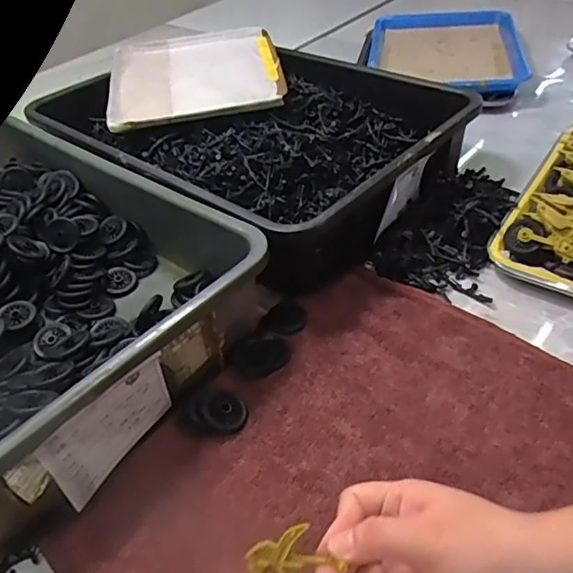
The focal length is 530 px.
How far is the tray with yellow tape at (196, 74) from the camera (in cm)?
78.0
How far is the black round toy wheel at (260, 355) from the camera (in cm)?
48.0
